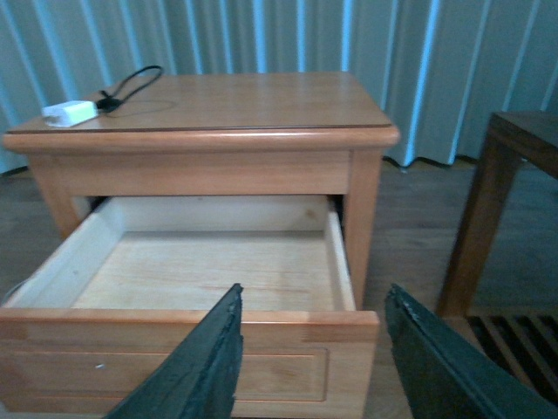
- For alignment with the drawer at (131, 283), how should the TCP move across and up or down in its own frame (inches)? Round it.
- left: 8 inches / down: 10 inches
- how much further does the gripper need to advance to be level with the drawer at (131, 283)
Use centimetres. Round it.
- 28 centimetres
